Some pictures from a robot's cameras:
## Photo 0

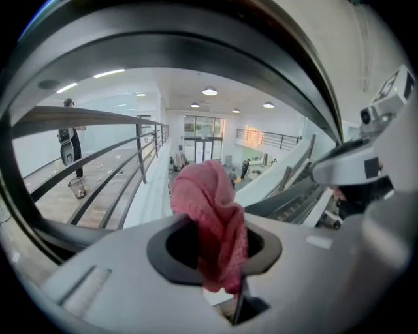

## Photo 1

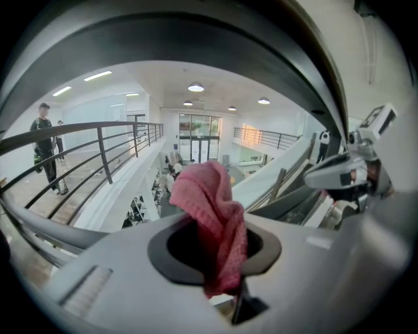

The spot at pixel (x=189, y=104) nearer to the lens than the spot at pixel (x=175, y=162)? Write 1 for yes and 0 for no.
1

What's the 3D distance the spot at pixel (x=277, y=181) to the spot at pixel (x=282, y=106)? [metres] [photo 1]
4.21 meters

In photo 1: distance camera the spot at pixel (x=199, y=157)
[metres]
8.58 meters

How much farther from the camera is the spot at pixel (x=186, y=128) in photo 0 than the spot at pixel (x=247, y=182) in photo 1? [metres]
5.09 meters

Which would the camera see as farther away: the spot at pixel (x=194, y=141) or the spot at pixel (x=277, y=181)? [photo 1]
The spot at pixel (x=194, y=141)

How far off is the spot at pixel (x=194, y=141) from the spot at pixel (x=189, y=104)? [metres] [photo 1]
3.24 meters

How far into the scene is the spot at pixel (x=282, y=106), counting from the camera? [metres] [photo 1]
4.09 meters

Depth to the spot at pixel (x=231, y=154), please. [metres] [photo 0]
9.40 meters

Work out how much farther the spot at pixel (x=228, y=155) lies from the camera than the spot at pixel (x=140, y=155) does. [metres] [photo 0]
8.22 meters

